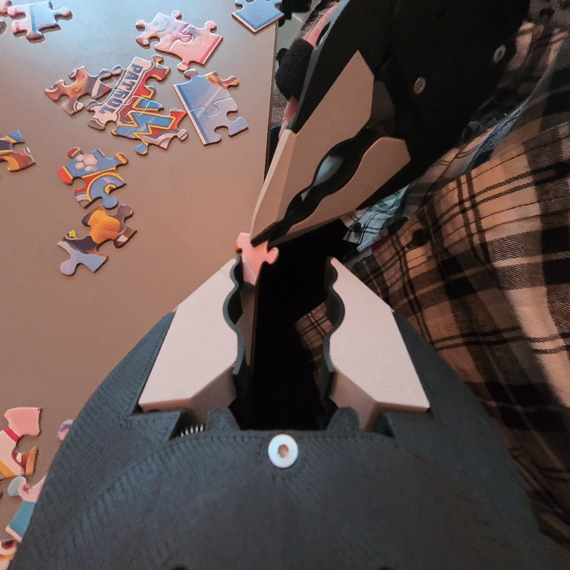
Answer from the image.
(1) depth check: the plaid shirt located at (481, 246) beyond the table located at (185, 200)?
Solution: No
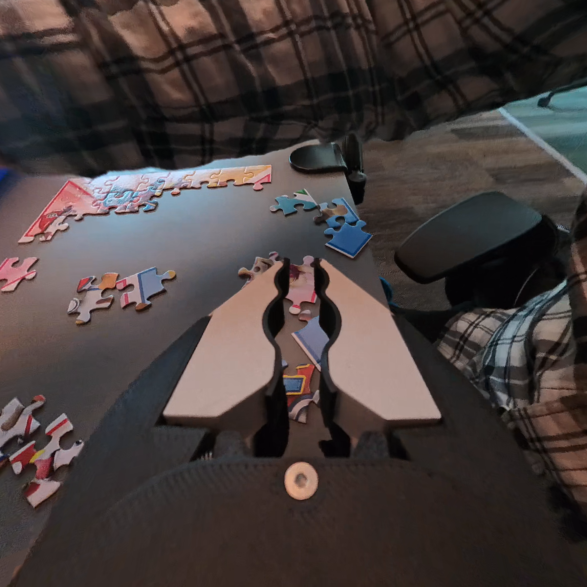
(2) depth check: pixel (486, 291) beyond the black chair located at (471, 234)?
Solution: Yes
